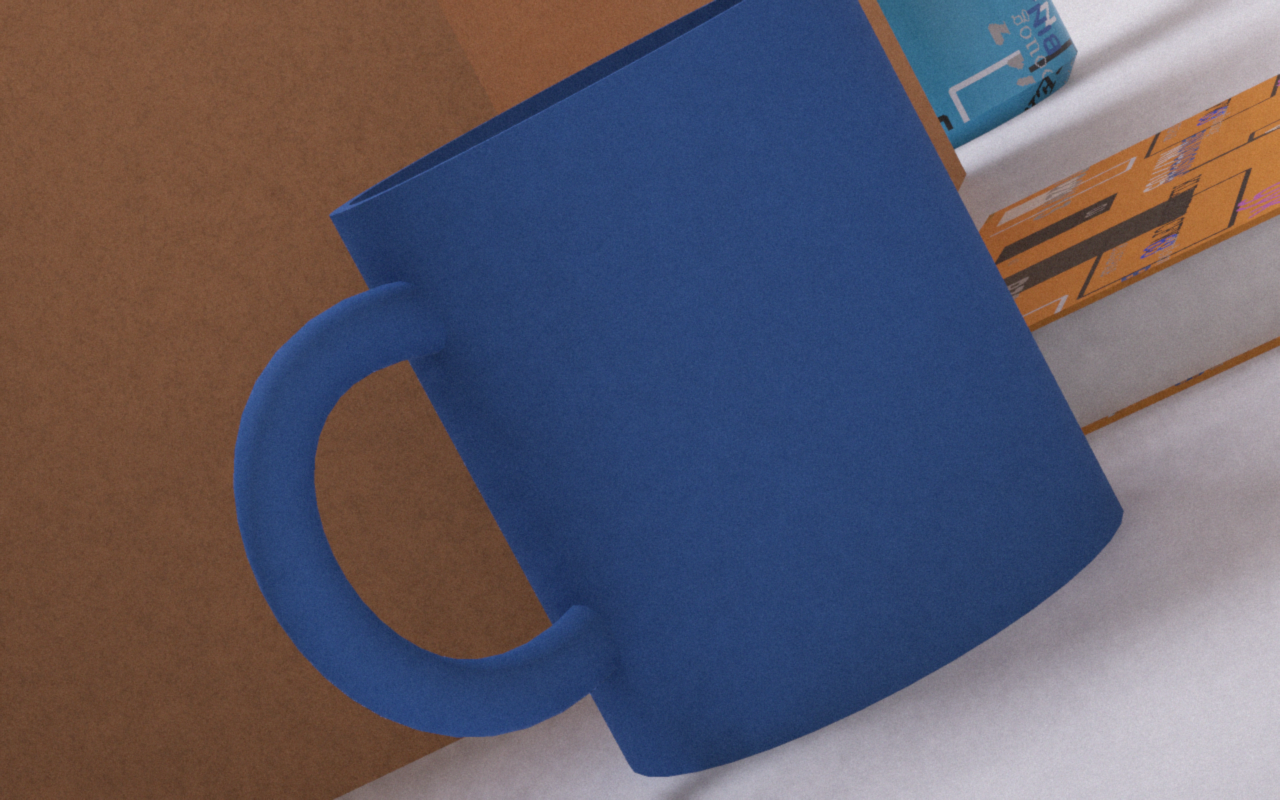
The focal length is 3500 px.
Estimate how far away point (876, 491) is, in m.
0.433
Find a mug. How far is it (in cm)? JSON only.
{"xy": [691, 399], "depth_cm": 43.1}
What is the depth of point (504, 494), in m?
0.452
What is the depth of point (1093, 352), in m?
0.523
